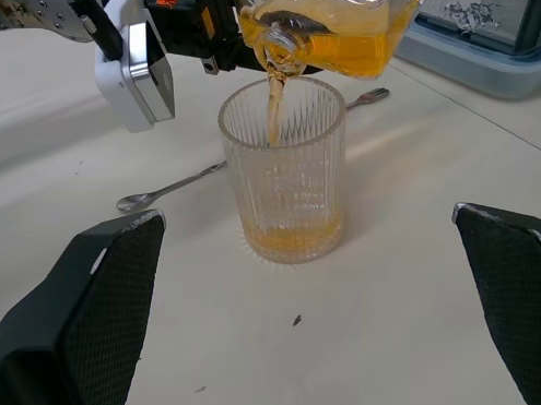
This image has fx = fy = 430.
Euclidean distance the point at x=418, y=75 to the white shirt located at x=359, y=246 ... No white shirt visible
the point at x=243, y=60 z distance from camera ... 25.5 centimeters
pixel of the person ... No person in this image
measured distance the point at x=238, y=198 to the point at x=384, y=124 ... 16.8 centimeters
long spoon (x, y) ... x=208, y=174
